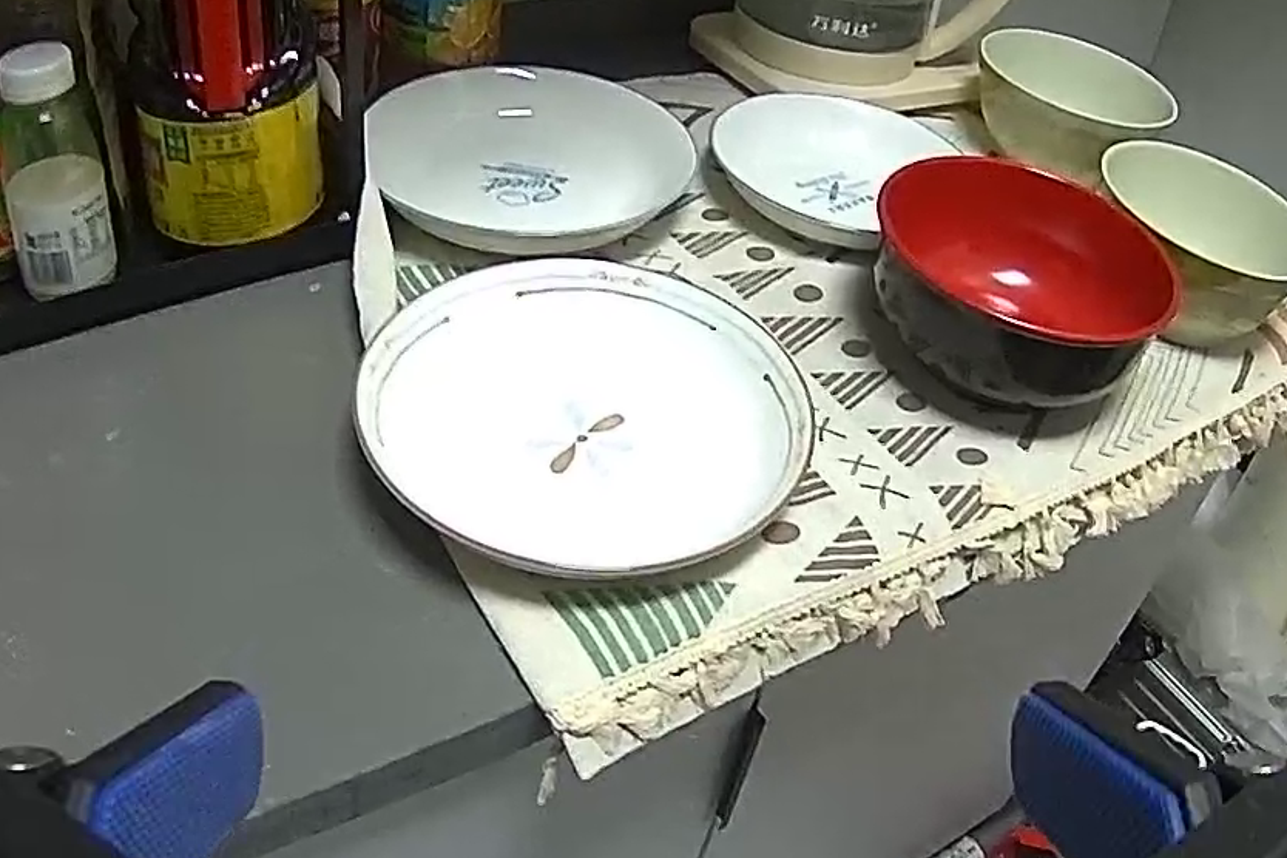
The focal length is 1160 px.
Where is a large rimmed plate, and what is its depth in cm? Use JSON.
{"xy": [587, 412], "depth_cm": 53.5}
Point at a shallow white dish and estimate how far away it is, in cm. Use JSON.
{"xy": [528, 158], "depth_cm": 70.7}
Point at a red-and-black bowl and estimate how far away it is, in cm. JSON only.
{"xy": [1025, 283], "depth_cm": 62.8}
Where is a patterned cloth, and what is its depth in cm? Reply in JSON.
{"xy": [900, 468], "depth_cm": 54.0}
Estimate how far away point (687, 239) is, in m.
0.67
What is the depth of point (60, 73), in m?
0.49
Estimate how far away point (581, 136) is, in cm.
71.3
